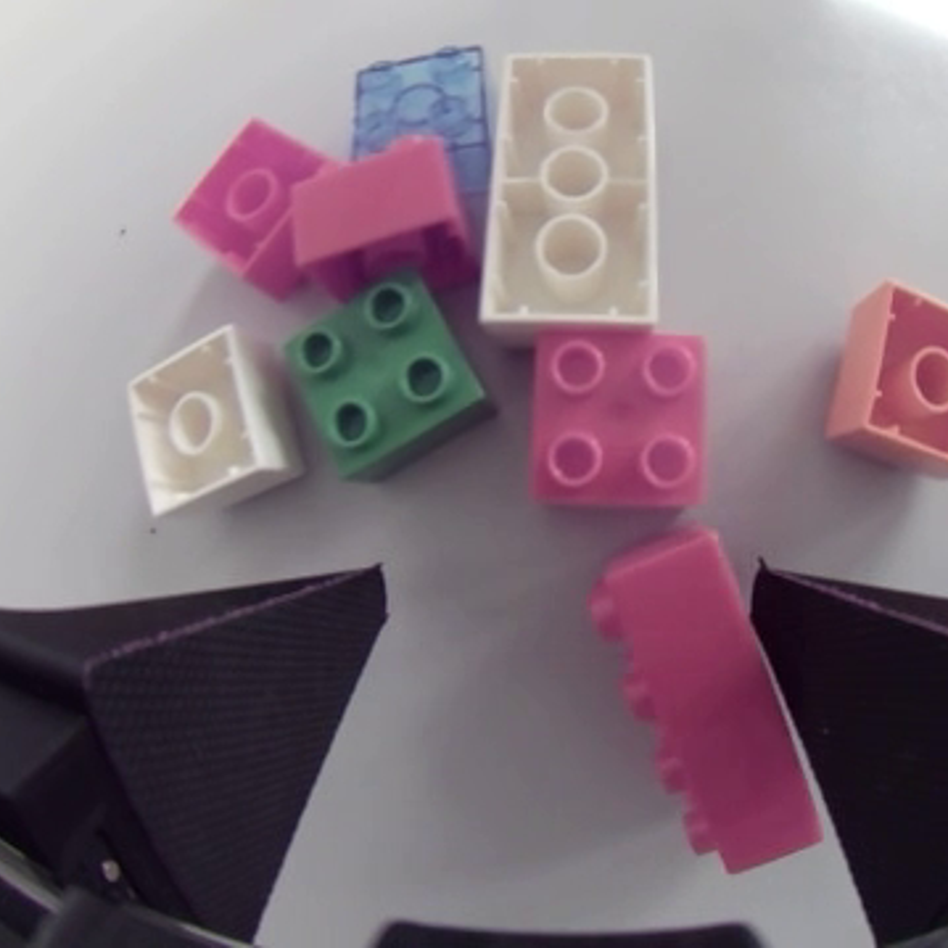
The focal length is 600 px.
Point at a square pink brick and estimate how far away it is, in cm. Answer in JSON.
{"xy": [619, 415], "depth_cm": 10.5}
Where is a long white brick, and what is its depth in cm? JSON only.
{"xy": [569, 194], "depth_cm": 11.4}
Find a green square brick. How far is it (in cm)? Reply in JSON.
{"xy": [384, 376], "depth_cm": 10.9}
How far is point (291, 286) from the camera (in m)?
0.125
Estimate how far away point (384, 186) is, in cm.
10.1
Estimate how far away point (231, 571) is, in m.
0.125
